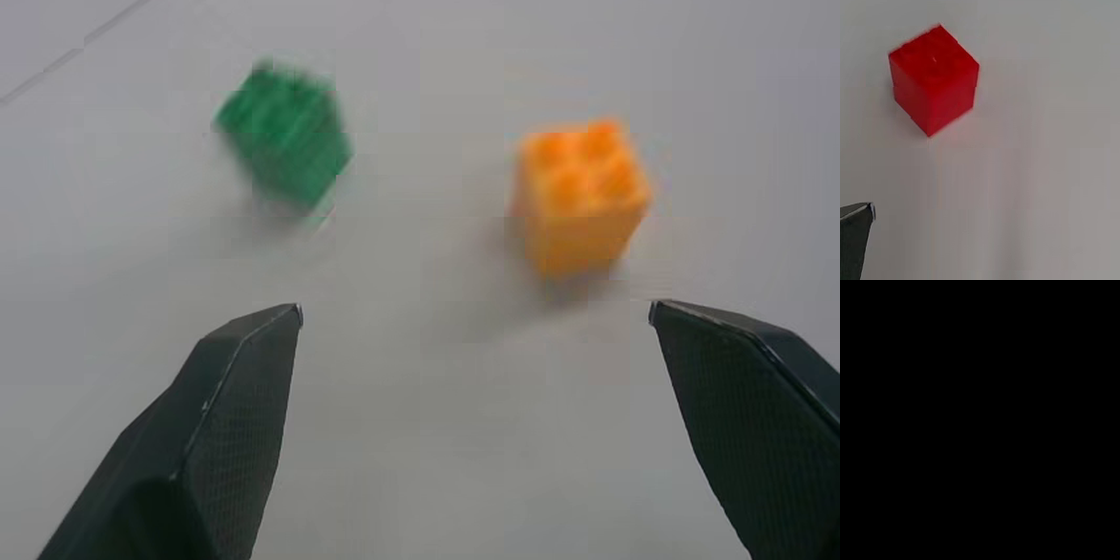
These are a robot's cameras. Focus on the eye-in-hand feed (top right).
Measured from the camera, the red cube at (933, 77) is 0.19 m away.
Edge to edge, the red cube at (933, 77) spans 0.05 m.
